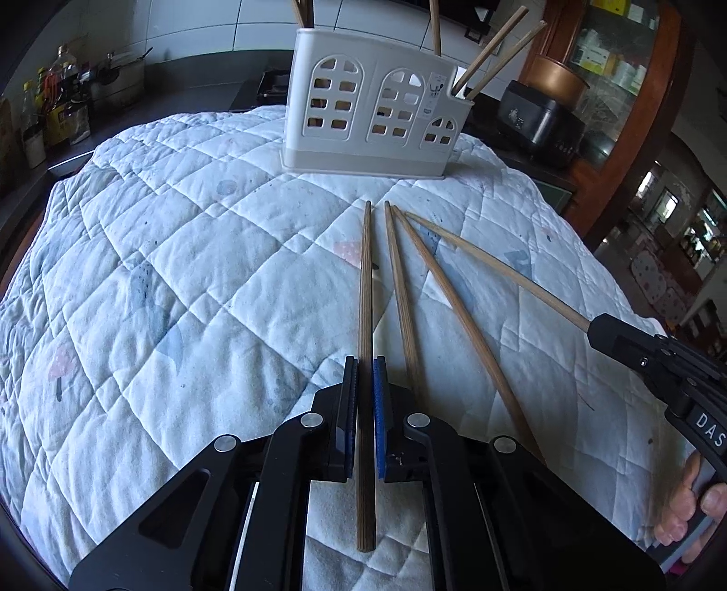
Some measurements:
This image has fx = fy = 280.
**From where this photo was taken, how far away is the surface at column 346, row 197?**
237 millimetres

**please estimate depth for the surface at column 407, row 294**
178 millimetres

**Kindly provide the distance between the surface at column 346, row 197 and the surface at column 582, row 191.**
1038 millimetres

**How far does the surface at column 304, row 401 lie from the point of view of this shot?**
121 millimetres

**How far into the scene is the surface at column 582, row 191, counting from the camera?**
774 millimetres

